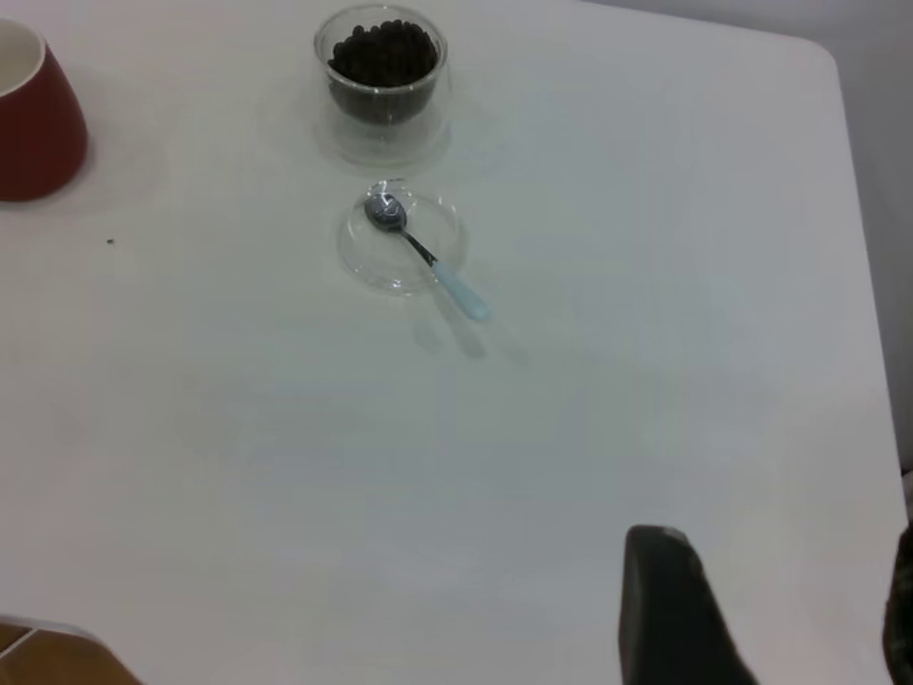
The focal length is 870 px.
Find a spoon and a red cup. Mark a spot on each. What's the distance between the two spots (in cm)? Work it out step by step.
Spoon: pixel (385, 210), depth ≈ 58.2 cm
Red cup: pixel (43, 124), depth ≈ 53.9 cm
Difference across the image ≈ 21.2 cm
Depth difference = 58.2 - 53.9 = 4.3 cm
Distance = sqrt(difference across the image^2 + depth difference^2) = sqrt(21.2^2 + 4.3^2) = 21.6 cm
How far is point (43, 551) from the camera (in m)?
0.450
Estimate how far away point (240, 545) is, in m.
0.461
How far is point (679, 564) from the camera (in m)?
0.108
